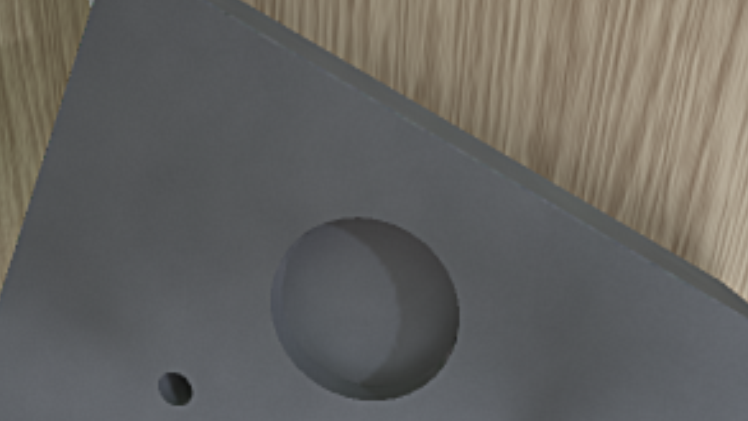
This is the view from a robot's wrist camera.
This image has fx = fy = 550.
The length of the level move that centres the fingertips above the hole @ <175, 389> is 0.042 m.
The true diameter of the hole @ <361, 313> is 0.040 m.
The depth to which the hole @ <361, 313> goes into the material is 0.007 m.
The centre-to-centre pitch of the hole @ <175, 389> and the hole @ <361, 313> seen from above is 0.050 m.
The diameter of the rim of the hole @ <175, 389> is 0.009 m.
